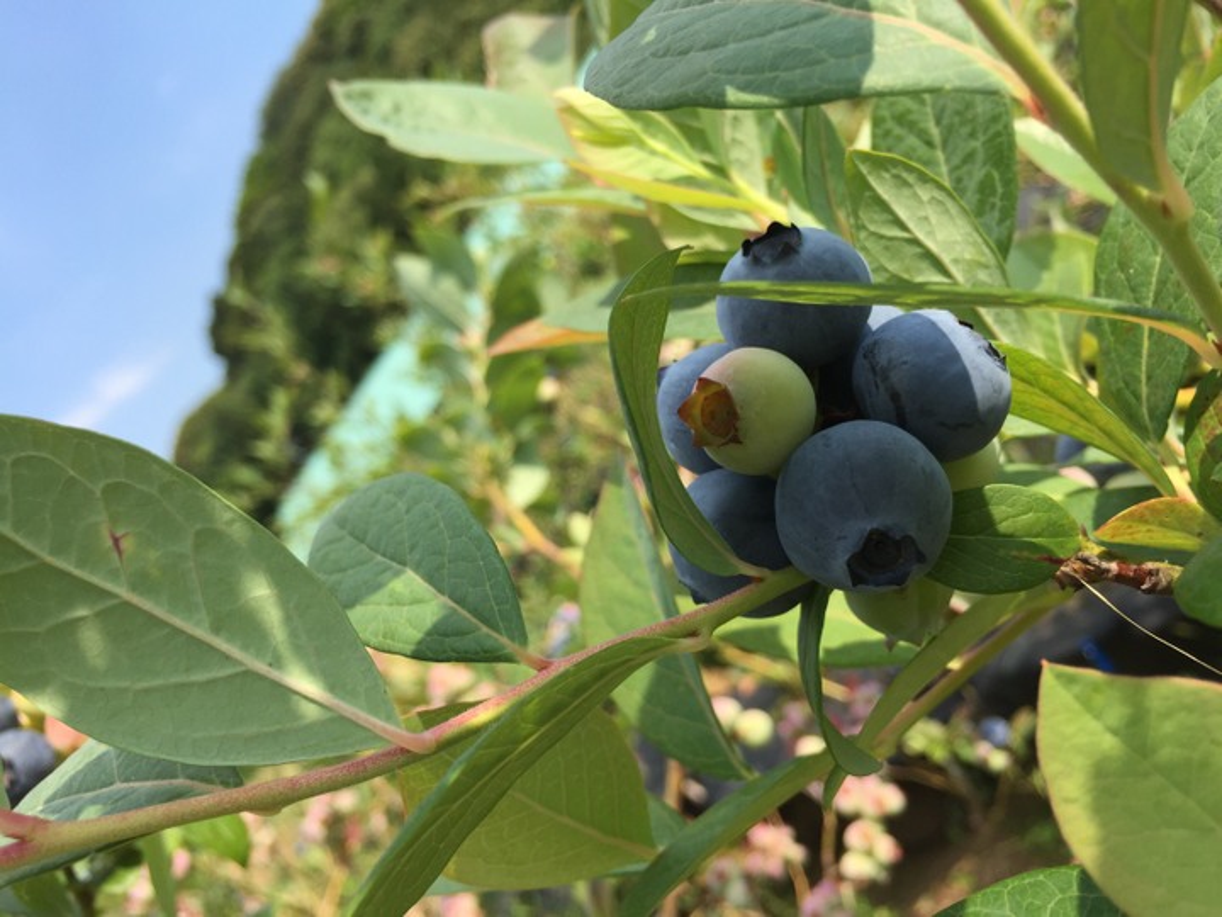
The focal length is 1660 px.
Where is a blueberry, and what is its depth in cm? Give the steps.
Pixel: (864, 506)
Edges: (776, 493), (949, 520)
Apparent size = √((949 − 776)² + (520 − 493)²) = 175 px
Real size ≈ 1.6 cm
Depth = focal length × real size / apparent size = 1660 × 1.6 / 175 = 15.2 cm
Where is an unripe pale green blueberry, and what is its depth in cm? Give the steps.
Pixel: (751, 410)
Edges: (693, 435), (810, 381)
Apparent size = √((810 − 693)² + (435 − 381)²) = 129 px
Real size ≈ 1.2 cm
Depth = focal length × real size / apparent size = 1660 × 1.2 / 129 = 15.4 cm
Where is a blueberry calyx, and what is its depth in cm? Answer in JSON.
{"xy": [883, 559], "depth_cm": 15.3}
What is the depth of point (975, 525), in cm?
16.1
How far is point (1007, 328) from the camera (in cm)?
20.3
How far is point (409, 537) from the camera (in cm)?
18.7
